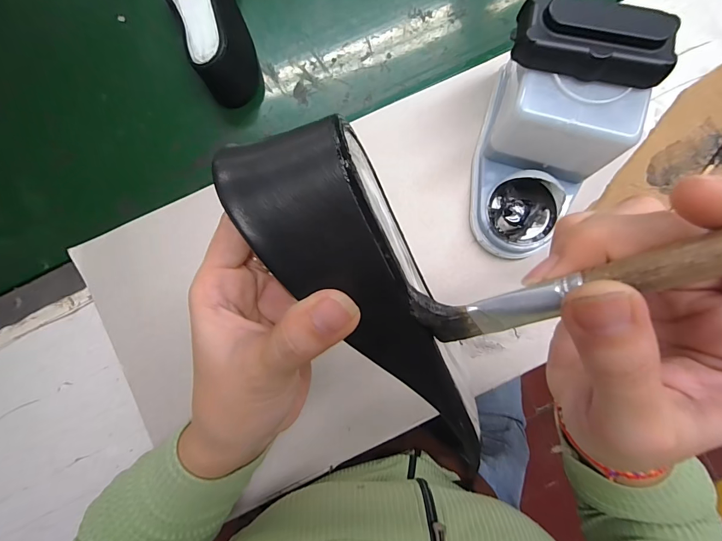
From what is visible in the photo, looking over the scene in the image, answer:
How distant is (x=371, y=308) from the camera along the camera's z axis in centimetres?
13.9

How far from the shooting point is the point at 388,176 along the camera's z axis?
37.1 centimetres

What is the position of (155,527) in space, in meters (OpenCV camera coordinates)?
(-0.124, 0.156, 0.213)

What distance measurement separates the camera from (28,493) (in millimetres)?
348

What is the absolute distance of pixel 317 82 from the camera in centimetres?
40.4

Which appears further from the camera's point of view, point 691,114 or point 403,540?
point 691,114

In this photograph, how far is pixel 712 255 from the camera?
8.9 centimetres

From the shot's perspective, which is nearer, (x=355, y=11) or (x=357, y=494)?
(x=357, y=494)

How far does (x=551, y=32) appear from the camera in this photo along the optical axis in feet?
0.82

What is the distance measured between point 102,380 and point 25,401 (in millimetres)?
86

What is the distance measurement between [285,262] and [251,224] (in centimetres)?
1.7

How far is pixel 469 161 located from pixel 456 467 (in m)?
0.33

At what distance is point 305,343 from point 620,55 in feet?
0.95

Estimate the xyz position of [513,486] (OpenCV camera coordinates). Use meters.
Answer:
(0.189, 0.267, 0.432)

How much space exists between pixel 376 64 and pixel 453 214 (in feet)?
0.64

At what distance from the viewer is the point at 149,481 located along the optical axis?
0.688ft

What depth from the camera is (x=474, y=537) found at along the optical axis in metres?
0.21

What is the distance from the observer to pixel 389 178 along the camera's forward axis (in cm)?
37.0

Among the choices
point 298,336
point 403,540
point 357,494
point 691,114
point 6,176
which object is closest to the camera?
point 298,336

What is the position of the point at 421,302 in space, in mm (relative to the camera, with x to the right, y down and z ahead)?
(23, 12, 135)

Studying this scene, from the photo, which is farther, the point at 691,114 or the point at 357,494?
the point at 691,114

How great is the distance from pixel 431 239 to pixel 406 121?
12.8cm

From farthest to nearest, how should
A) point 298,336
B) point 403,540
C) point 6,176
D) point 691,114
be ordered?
point 6,176 > point 691,114 > point 403,540 > point 298,336
